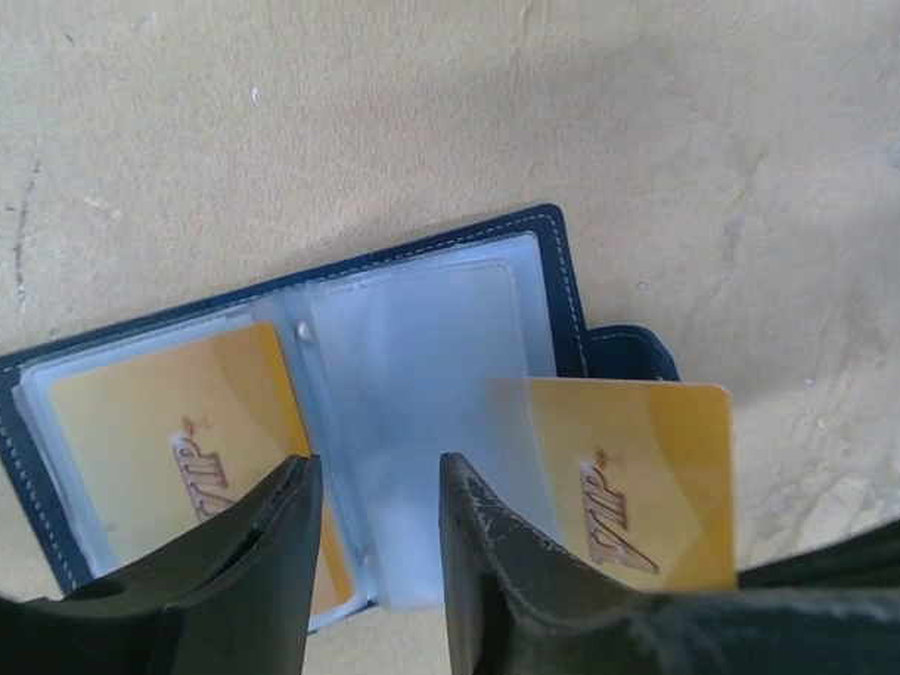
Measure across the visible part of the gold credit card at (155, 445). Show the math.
True size ≈ 5.7 cm
Edges: (80, 476), (291, 389)
Size in the image = √((291 − 80)² + (476 − 389)²) = 228 px
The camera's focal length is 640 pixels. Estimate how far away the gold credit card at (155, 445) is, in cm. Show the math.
Distance = focal length × true size / size in the image = 640 × 5.7 / 228 = 16.0 cm
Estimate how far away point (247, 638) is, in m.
0.09
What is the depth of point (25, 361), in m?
0.15
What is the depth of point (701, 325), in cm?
20.6
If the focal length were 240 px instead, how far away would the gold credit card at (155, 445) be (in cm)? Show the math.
Distance = focal length × true size / size in the image = 240 × 5.7 / 228 = 6.0 cm
